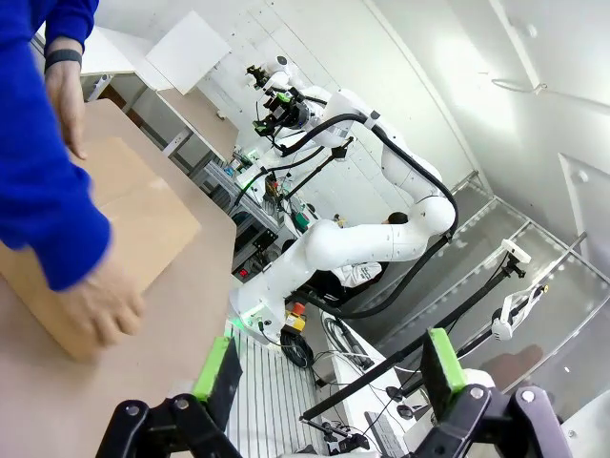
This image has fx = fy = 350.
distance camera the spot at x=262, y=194 Roughly 2.013 metres from the viewpoint.
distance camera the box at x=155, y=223 Roughly 0.527 metres from the viewpoint.
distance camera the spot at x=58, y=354 Roughly 0.320 metres from the viewpoint.
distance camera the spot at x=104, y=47 Roughly 1.124 metres from the viewpoint.
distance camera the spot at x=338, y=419 Roughly 0.859 metres from the viewpoint.
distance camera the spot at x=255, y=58 Roughly 2.708 metres from the viewpoint.
